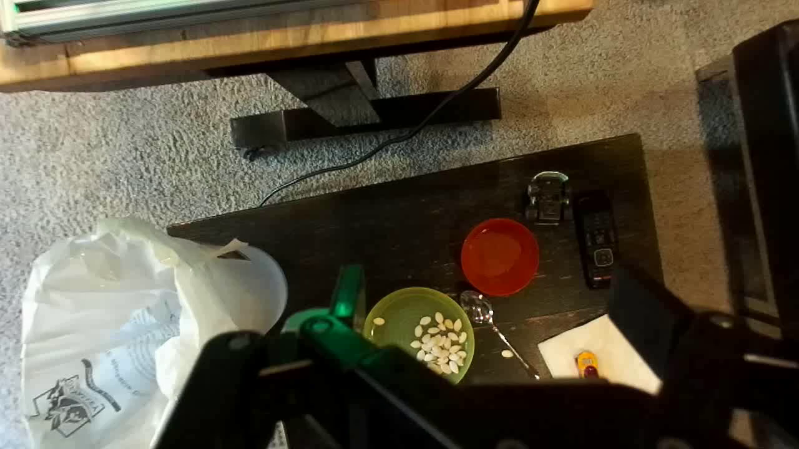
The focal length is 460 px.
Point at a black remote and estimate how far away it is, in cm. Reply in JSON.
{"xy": [595, 223], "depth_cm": 72.0}
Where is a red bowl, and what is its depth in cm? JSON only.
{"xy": [500, 245], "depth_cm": 74.4}
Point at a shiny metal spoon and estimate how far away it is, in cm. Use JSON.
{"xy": [475, 304], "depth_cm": 75.4}
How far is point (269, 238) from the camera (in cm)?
78.0
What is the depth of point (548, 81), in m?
1.131
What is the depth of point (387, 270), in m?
0.767
